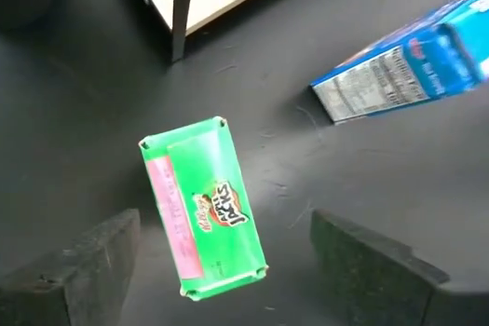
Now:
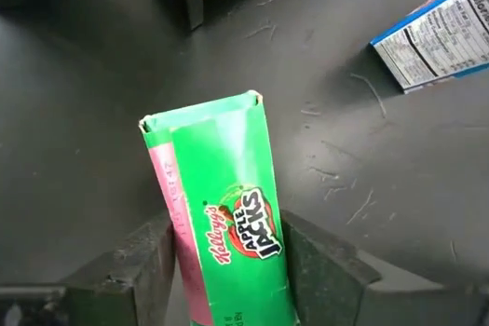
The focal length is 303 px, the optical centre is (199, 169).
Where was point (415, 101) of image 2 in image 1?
[343, 131]
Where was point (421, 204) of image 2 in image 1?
[346, 211]
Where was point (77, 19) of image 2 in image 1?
[73, 44]
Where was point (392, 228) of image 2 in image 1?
hidden
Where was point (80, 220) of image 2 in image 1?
[65, 220]
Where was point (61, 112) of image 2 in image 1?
[52, 123]
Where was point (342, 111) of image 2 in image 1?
[289, 135]
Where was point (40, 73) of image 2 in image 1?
[35, 88]
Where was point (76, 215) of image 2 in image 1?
[62, 216]
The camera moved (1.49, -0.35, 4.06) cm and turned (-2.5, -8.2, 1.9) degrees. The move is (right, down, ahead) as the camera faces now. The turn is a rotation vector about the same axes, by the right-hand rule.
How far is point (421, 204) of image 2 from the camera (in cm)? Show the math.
In image 1: (346, 211)
Lens distortion: small
With the camera's turn undone = (346, 211) rotated by (2.5, 8.2, -1.9) degrees = (404, 195)
Shift in x = 404 - 421 = -17 px
Pixels from centre = 404 - 199 = 205 px
Depth = (focal length · move right - pixels from centre · move ahead) / shift = (303 · 1.49 - 205 · 4.06) / (-17) = (451.47 - 832.3) / (-17) = -380.83 / (-17) = 22.4 cm
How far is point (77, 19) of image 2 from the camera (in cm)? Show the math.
In image 1: (73, 44)
Lens distortion: small
With the camera's turn undone = (73, 44) rotated by (2.5, 8.2, -1.9) degrees = (115, 38)
Shift in x = 115 - 77 = 38 px
Pixels from centre = 115 - 199 = -84 px
Depth = (focal length · move right - pixels from centre · move ahead) / shift = (303 · 1.49 - (-84) · 4.06) / 38 = (451.47 - (-341.04)) / 38 = 792.51 / 38 = 20.9 cm
